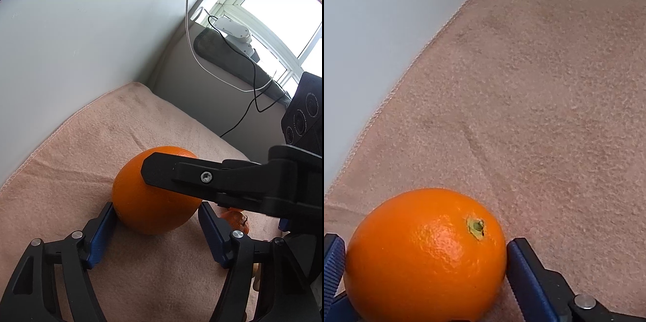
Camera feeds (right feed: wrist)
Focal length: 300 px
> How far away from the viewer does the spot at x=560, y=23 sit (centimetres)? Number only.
17.3
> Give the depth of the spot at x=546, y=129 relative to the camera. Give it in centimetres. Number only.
15.2
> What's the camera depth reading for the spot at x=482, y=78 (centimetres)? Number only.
18.3
